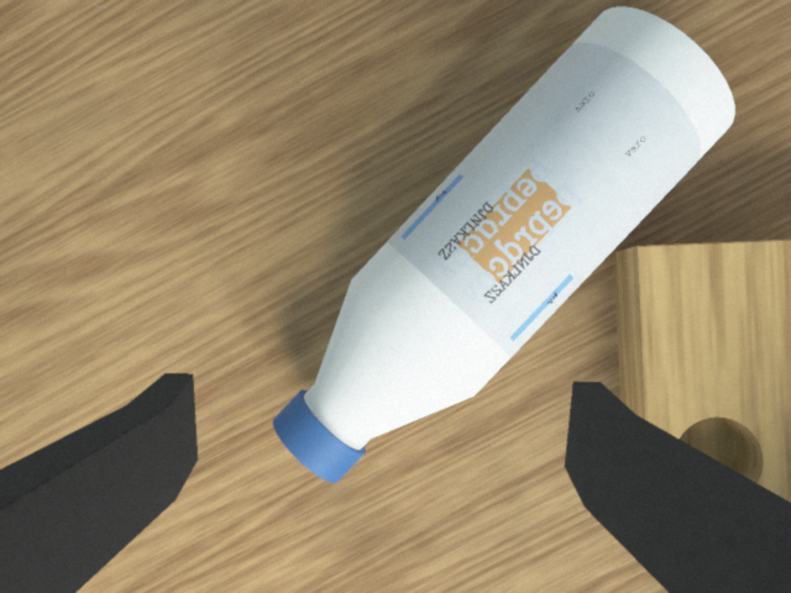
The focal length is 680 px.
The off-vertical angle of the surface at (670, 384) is 90 degrees.
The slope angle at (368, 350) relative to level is 30 degrees.
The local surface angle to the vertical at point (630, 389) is 0 degrees.
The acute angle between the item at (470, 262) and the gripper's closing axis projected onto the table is 48 degrees.
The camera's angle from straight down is 3 degrees.
